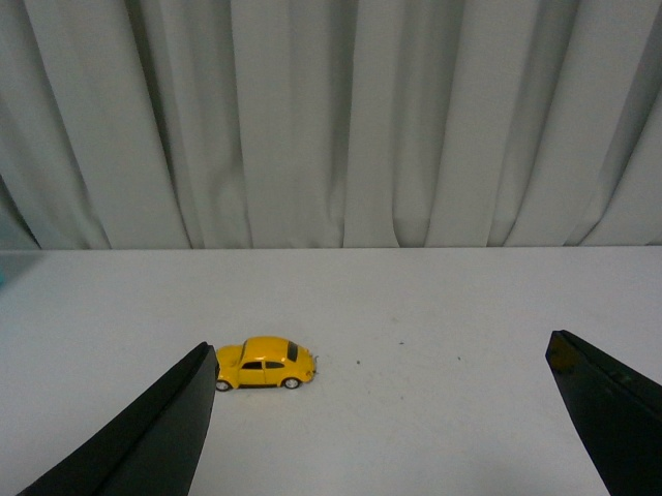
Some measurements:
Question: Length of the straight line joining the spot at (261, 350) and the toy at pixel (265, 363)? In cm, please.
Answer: It's about 1.2 centimeters.

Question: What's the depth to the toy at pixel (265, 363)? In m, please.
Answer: 0.379 meters, roughly.

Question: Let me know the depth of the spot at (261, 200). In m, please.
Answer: It's 0.571 meters away.

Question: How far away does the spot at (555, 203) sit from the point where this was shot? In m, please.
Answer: The camera is 0.575 meters from the spot at (555, 203).

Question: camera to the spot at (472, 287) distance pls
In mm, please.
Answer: 599 millimeters or so.

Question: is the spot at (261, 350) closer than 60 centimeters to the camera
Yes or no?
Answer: Yes.

